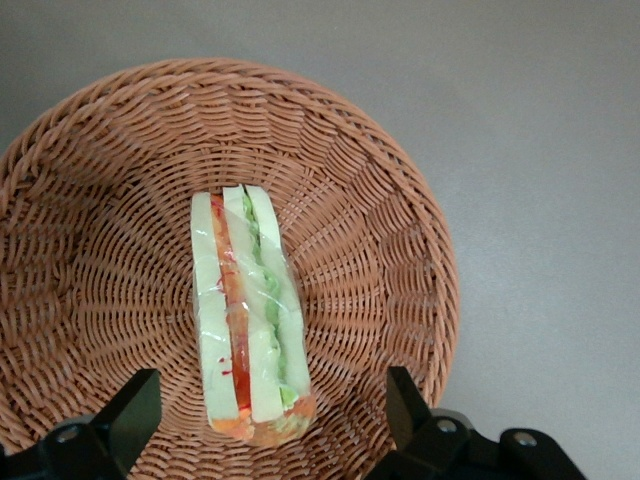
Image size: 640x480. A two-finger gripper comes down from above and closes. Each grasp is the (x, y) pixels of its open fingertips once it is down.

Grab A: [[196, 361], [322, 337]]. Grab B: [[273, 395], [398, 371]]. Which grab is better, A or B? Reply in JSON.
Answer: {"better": "A", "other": "finger_hits_object"}

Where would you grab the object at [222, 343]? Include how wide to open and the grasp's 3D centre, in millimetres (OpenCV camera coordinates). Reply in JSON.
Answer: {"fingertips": [[181, 335], [325, 296]], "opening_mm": 76, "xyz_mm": [-35, 36, 196]}

